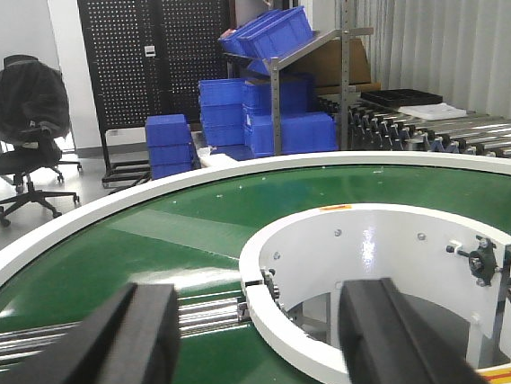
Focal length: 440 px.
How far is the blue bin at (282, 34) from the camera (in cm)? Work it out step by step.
Physical size ≈ 41.4 cm
Endpoints: (246, 54), (306, 21)
Size in the image = √((306 − 246)² + (54 − 21)²) = 68 px
Distance from the camera = focal length × physical size ÷ size in the image = 440 × 41.4 ÷ 68 = 267.9 cm
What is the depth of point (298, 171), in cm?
161.9
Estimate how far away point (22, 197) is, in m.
3.63
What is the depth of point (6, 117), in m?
3.60
